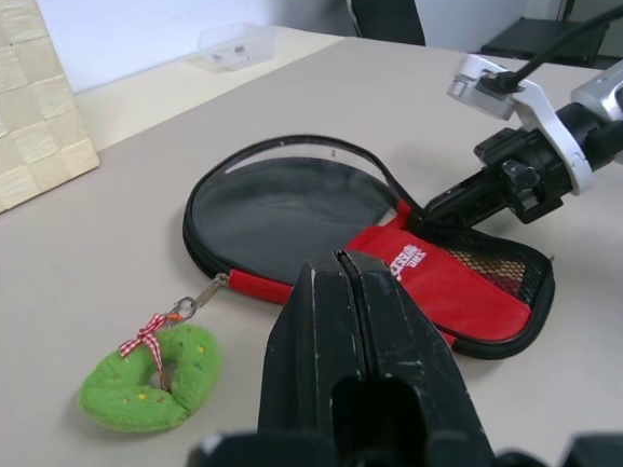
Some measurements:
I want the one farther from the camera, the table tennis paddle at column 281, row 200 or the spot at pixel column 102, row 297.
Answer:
table tennis paddle at column 281, row 200
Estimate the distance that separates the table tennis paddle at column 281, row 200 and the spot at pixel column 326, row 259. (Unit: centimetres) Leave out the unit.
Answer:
27.2
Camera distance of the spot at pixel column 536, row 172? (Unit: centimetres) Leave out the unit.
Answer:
26.0
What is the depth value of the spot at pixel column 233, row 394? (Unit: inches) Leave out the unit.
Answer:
8.9
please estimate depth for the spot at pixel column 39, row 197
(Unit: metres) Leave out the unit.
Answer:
0.402
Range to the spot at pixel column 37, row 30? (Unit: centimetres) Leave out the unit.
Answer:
36.9
